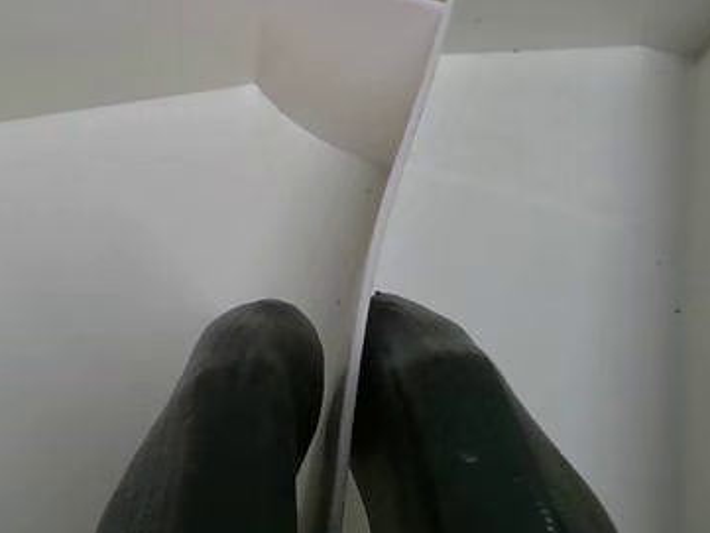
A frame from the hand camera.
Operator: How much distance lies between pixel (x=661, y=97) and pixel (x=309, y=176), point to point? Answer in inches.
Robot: They're about 2.8 inches apart.
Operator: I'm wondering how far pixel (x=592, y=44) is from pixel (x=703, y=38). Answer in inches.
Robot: I'd say 0.8 inches.
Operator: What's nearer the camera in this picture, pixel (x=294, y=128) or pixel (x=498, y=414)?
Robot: Pixel (x=498, y=414).
